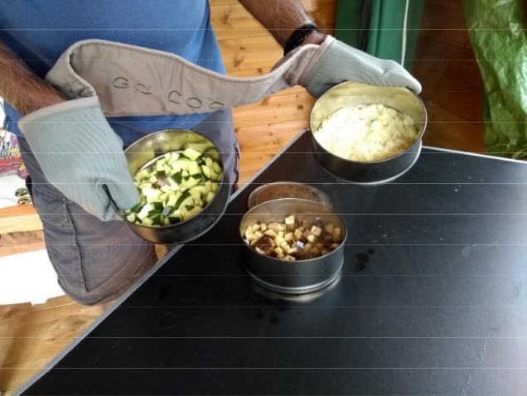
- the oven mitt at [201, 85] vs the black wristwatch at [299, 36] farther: The black wristwatch
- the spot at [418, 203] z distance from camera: 0.939 meters
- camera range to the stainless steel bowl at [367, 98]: 0.951 meters
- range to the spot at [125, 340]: 0.768 meters
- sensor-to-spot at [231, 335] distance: 0.769 meters
